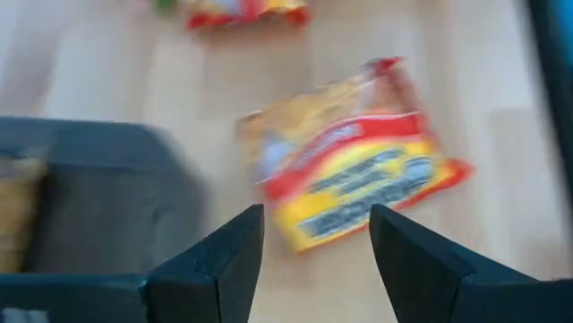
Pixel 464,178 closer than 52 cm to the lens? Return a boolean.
true
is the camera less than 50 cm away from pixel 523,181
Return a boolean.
true
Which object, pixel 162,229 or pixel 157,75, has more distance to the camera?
pixel 157,75
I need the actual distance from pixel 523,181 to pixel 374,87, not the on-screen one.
13.9 cm
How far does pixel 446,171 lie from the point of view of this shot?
20.5 cm
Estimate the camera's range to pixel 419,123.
20.9 cm
